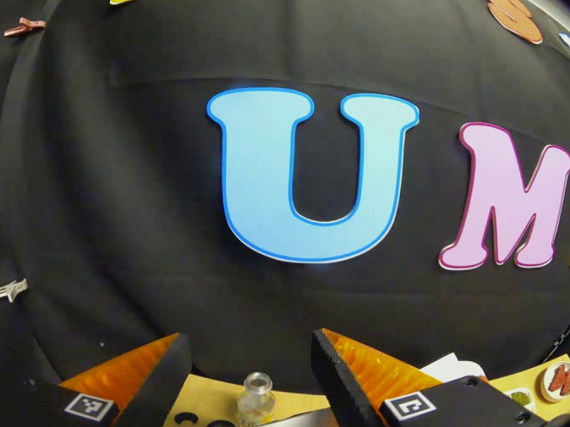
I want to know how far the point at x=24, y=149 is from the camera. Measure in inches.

14.5 inches

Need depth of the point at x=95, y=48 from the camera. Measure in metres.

0.351 metres

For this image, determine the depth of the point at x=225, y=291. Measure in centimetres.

46.4 centimetres

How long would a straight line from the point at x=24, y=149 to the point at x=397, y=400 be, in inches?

27.4 inches

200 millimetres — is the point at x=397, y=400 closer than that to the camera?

Yep

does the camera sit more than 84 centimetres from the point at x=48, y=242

Nope

